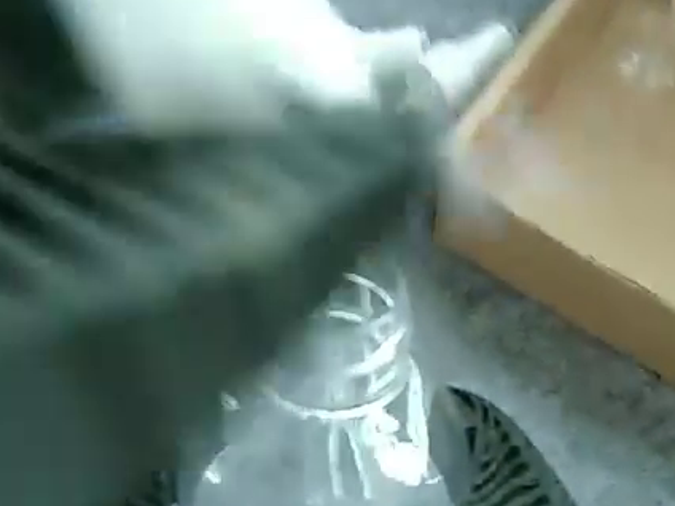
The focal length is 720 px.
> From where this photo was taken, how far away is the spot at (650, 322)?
18.9 cm
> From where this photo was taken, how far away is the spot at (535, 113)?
25.6 cm
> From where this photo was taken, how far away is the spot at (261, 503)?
10.8 cm
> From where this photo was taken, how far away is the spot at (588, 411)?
20.5 cm
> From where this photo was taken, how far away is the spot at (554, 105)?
25.9 cm
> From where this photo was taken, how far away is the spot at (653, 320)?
18.7 cm
